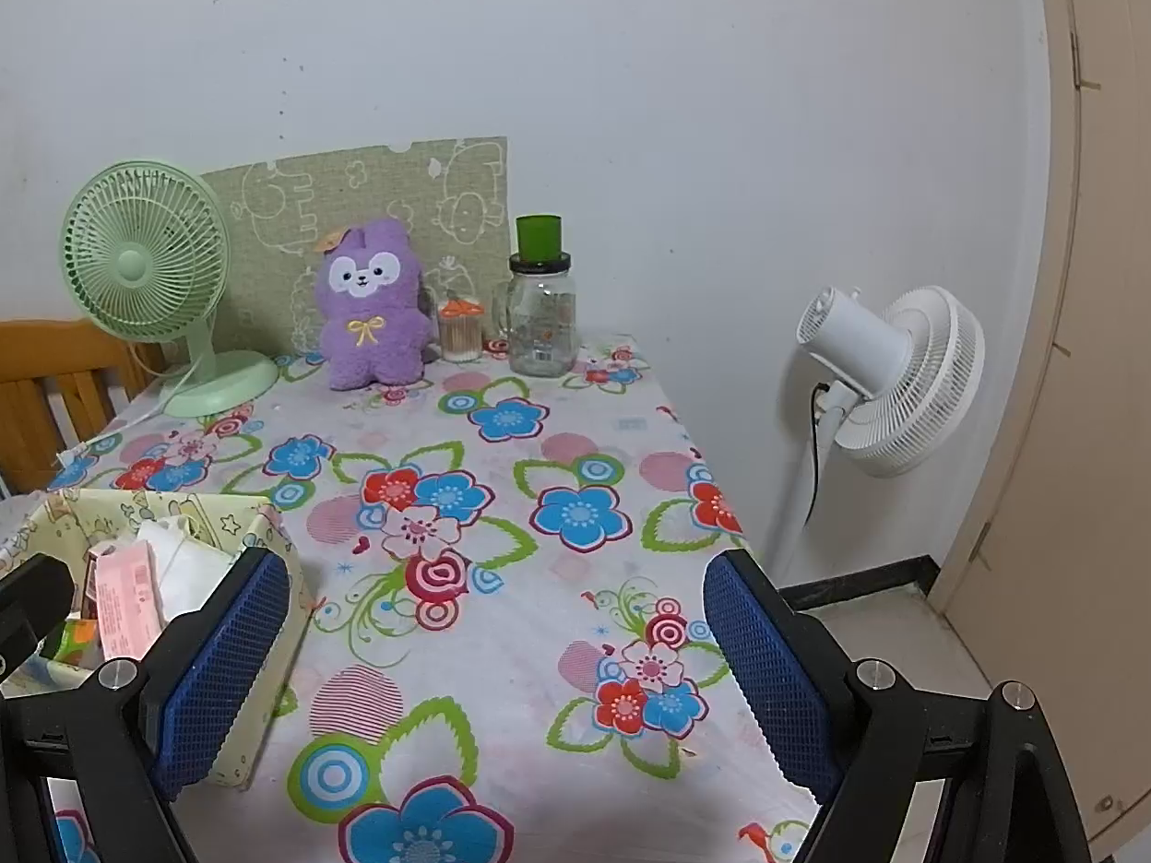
### Calling sorted(objects, key=lambda o: o.y) on pixel coordinates with y pointing down, which is last, the purple plush or the pink packet near x=132, y=623?
A) the purple plush B) the pink packet
B) the pink packet

### Put a dot at the midpoint of the pink packet near x=132, y=623 and the purple plush: is the pink packet near x=132, y=623 to the dot's right or left?
A) right B) left
B) left

### Which direction, right or left, must x grow across the image so that the pink packet near x=132, y=623 gets a larger x than the purple plush?
A) right B) left
B) left

### If a horizontal line swept down the image from its top edge, which would it touch first, the pink packet near x=132, y=623 or the purple plush?
A) the purple plush B) the pink packet
A) the purple plush

